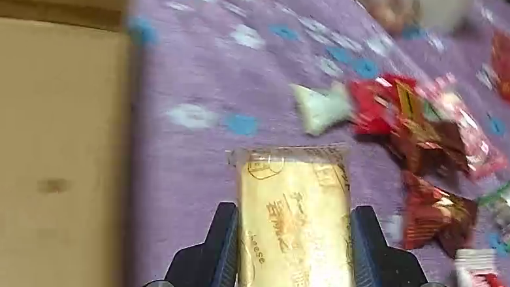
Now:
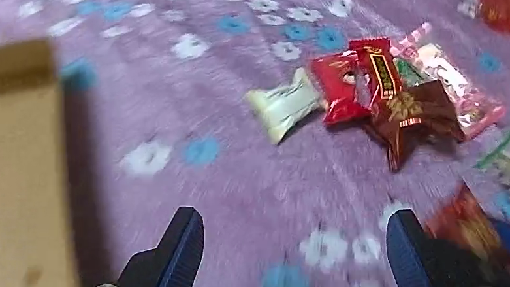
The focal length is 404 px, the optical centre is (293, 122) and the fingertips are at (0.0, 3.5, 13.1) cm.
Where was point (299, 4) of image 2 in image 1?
[344, 33]
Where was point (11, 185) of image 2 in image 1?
[59, 103]
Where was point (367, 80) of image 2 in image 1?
[394, 107]
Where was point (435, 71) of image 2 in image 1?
[453, 115]
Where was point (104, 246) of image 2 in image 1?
[139, 178]
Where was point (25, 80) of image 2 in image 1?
[92, 19]
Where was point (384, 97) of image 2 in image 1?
[407, 124]
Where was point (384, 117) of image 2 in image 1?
[405, 138]
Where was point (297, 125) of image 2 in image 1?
[329, 128]
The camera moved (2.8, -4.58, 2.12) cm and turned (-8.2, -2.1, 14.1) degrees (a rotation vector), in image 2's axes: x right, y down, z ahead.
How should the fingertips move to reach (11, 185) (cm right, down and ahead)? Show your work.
Match in image 1: (59, 103)
Lens distortion: too large to triangulate
Estimated depth ≈ 19.4 cm
Right of the camera ≈ -16.7 cm
Down from the camera ≈ 3.7 cm
Offset = (right, down, depth) − fingertips = (-16.7, 3.7, 19.4) − (0.0, 3.5, 13.1) = (-16.7, 0.2, 6.3) cm
Between the fingers? no
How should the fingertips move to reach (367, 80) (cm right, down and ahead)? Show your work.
Match in image 1: (394, 107)
Lens distortion: small
With the camera's turn undone = (394, 107) rotated by (8.2, 2.1, -14.1) degrees = (398, 22)
Shift in y = 22 − 80 = -58 px
Pixels from centre = 22 − 122 = -100 px
Depth = (focal length × move down − pixels from centre × move ahead) ÷ shift = (404 × (-4.58) − (-100) × 2.12) ÷ (-58) = (-1850.32 − (-212)) ÷ (-58) = -1638.32 ÷ (-58) = 28.2 cm
Right of the camera = (x − centre x) × depth ÷ focal length = (367 − 293) × 28.2 ÷ 404 = 5.2 cm
Down from the camera = (y − centre y) × depth ÷ focal length = (80 − 122) × 28.2 ÷ 404 = -2.9 cm
Offset = (right, down, depth) − fingertips = (5.2, -2.9, 28.2) − (0.0, 3.5, 13.1) = (5.2, -6.4, 15.1) cm
Between the fingers? no
